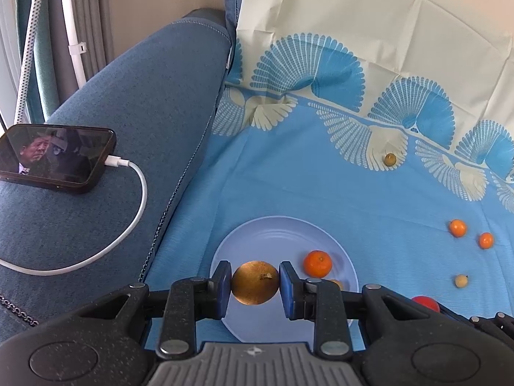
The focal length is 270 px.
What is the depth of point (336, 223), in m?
0.419
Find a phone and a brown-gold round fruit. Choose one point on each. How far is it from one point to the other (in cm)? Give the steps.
Phone: at (50, 158), depth ≈ 19.5 cm
Brown-gold round fruit: at (255, 283), depth ≈ 12.9 cm
Gap across the image ≈ 20.5 cm
Depth gap = 19.5 - 12.9 = 6.6 cm
Straight-line distance = sqrt(gap across the image^2 + depth gap^2) = sqrt(20.5^2 + 6.6^2) = 21.5 cm
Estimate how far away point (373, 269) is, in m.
0.377
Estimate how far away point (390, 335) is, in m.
0.061
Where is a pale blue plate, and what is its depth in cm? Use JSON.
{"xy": [264, 230], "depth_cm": 37.0}
